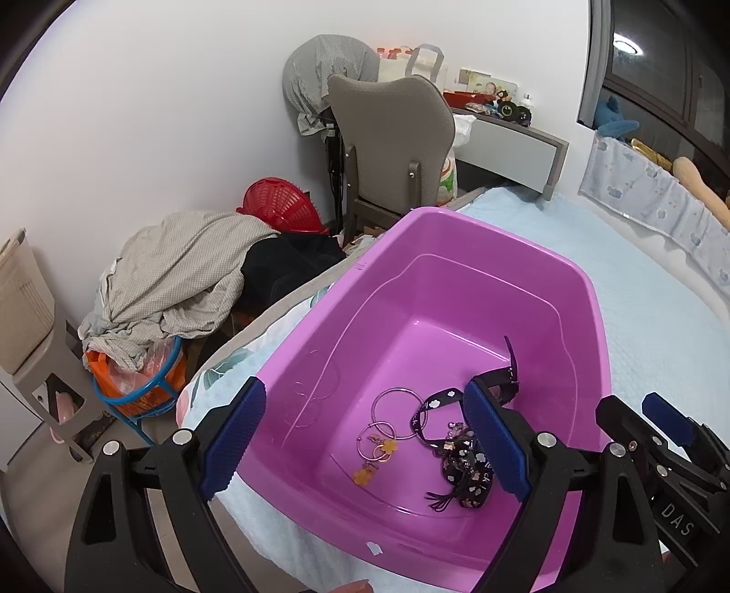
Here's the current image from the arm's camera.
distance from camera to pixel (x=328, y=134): 95.8cm
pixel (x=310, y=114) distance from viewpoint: 90.6cm
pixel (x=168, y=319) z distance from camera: 64.9cm
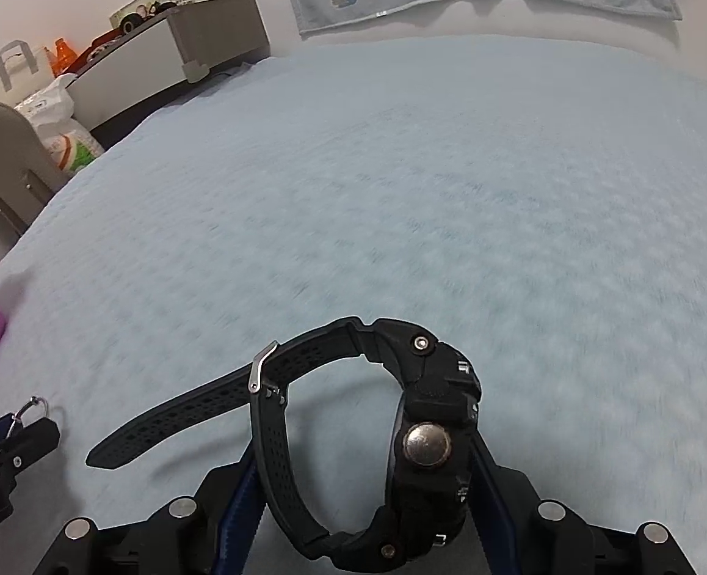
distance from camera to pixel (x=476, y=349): 14.7cm
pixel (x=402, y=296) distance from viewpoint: 17.5cm
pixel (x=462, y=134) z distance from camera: 30.1cm
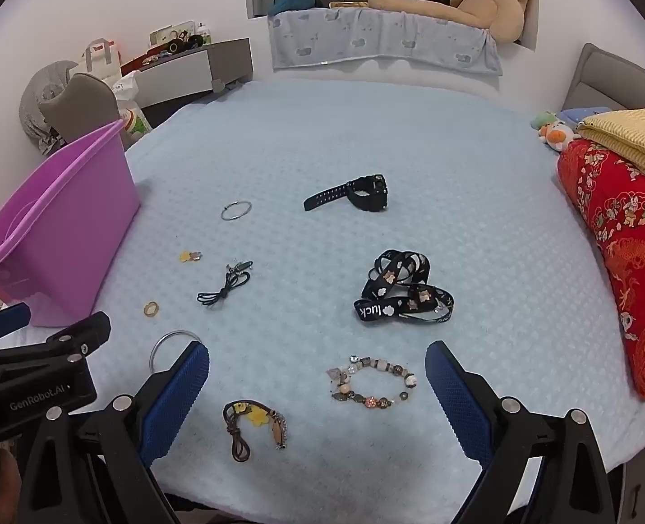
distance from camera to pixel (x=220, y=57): 84.8cm
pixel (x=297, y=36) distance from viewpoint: 101.2cm
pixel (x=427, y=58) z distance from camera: 100.8cm
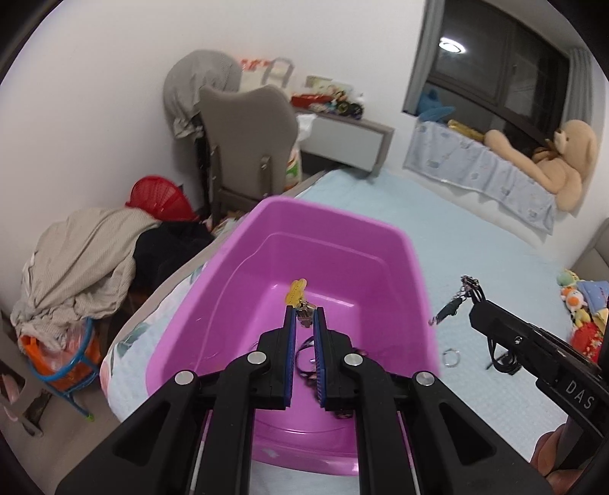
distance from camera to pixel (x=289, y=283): 47.0cm
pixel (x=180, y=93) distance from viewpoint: 77.8cm
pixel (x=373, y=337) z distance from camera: 35.3cm
